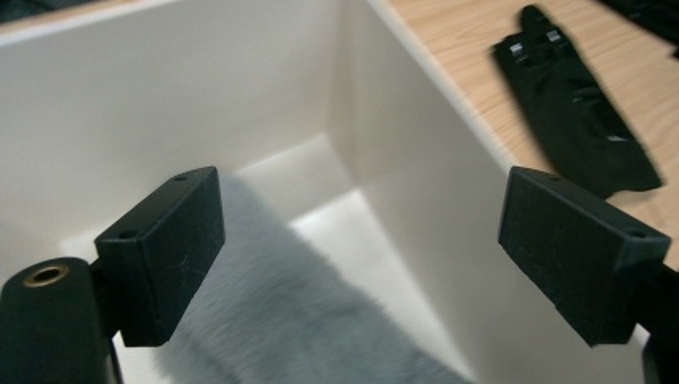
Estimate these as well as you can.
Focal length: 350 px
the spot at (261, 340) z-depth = 220 millimetres
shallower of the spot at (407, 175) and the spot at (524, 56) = The spot at (407, 175)
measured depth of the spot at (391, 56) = 170 millimetres
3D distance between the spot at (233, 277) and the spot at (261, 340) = 44 millimetres
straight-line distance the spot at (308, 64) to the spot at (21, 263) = 199 millimetres
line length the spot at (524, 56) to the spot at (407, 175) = 220 millimetres
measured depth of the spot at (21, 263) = 193 millimetres
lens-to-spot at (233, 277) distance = 232 millimetres
